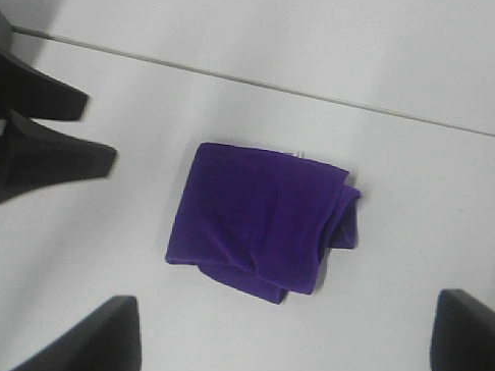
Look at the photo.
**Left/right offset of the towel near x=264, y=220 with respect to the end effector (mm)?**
11 mm left

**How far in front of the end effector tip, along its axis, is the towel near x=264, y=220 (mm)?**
354 mm

